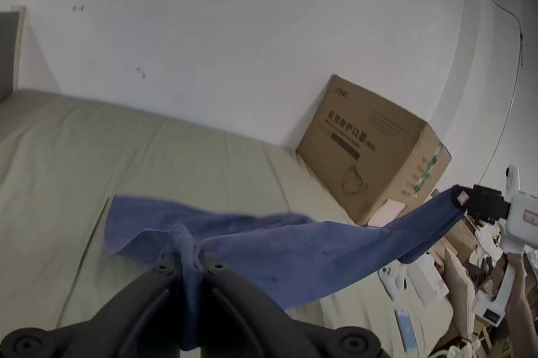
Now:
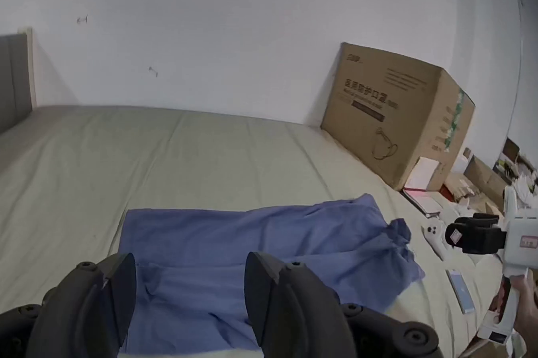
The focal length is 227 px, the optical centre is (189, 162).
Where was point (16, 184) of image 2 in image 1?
out of view
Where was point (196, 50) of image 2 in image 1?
[188, 58]
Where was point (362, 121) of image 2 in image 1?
[337, 154]
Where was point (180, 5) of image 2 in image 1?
[181, 11]
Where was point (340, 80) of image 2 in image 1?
[324, 110]
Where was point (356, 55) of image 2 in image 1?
[344, 90]
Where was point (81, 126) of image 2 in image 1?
[60, 120]
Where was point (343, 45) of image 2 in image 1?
[333, 77]
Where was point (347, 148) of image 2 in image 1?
[318, 176]
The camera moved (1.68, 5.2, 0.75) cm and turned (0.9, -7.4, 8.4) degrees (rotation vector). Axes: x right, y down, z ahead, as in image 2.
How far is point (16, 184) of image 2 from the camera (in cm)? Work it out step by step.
In image 1: out of view, so can't triangulate
Depth by eye: about 42.9 cm
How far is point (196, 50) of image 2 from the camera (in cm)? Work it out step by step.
In image 1: (188, 58)
Lens distortion: too large to triangulate
Depth by eye: about 90.6 cm
